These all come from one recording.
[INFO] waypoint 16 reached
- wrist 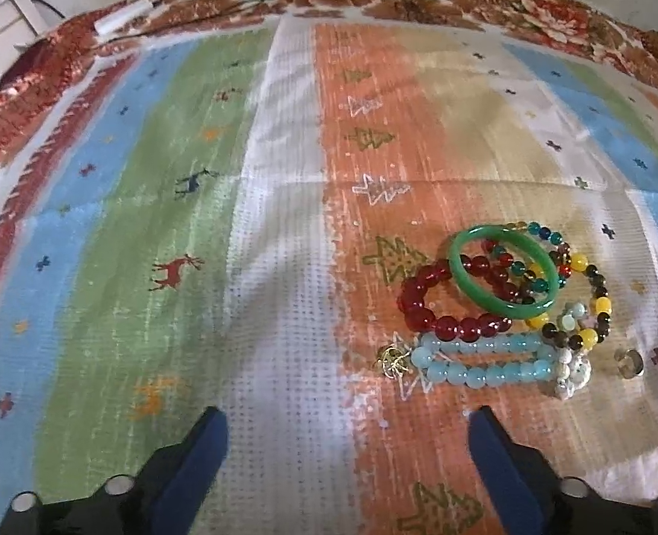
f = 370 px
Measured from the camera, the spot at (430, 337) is 19.5 cm away.
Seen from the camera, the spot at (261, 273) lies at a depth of 22.1 cm.
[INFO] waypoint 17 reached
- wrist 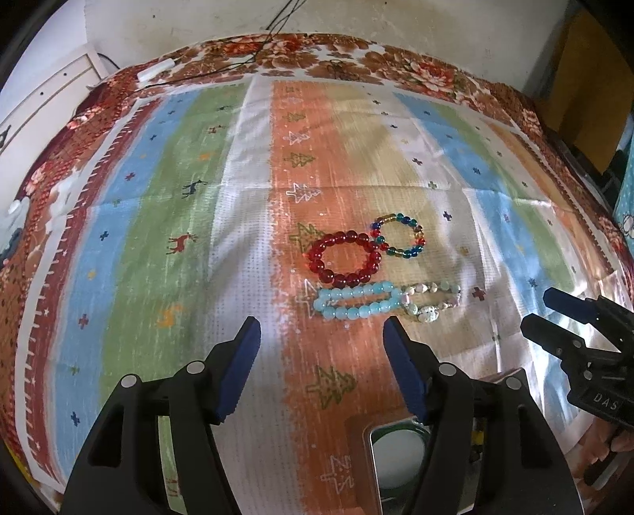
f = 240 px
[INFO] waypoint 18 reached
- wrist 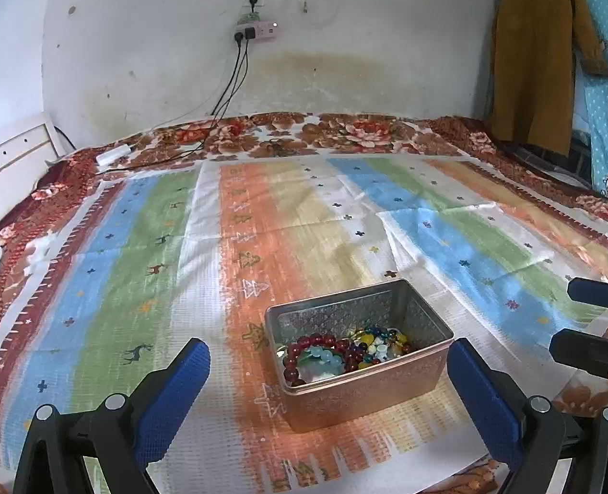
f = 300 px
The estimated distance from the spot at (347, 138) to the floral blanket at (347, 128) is 6.6 cm.
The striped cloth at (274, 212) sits 56.7 cm from the camera.
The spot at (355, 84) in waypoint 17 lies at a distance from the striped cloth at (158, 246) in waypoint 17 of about 61.0 cm.
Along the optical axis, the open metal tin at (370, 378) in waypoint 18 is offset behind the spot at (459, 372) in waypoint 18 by 10.1 cm.
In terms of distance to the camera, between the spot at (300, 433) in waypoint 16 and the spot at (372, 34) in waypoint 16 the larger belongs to the spot at (372, 34) in waypoint 16.
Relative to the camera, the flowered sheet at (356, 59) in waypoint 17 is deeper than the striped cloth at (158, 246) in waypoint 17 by 37.4 cm.
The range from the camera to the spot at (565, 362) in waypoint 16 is 17.6 cm.
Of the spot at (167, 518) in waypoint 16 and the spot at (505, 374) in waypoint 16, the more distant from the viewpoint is the spot at (505, 374) in waypoint 16.
